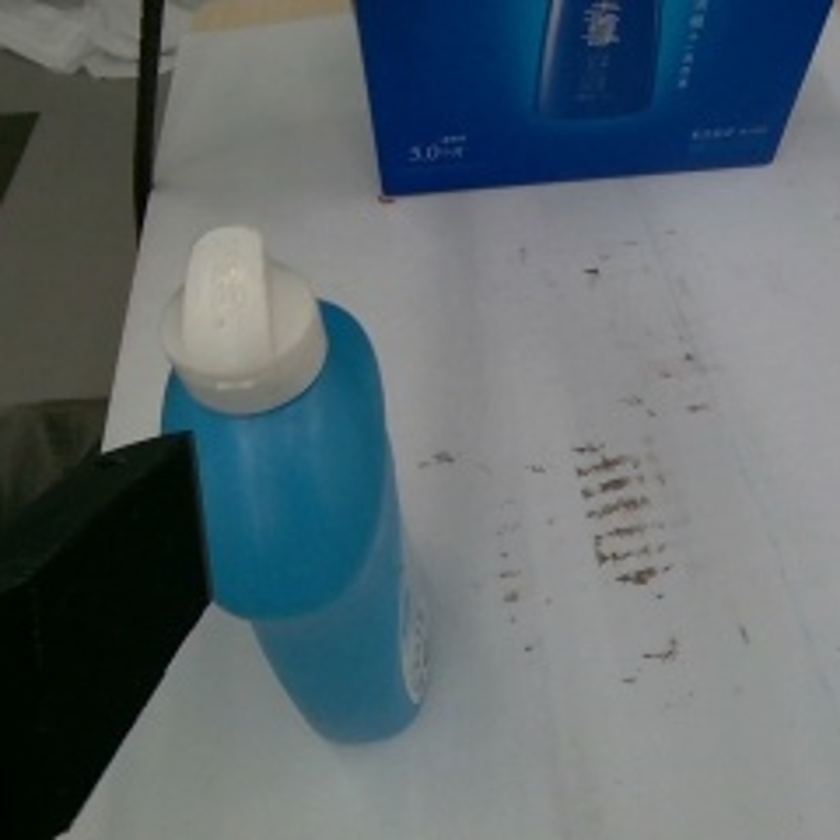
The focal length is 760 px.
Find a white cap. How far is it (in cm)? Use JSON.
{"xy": [243, 323], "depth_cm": 15.6}
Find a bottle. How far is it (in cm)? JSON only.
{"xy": [274, 393], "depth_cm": 16.2}
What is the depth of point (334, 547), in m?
0.17
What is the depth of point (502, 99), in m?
0.42
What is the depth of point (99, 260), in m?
1.38
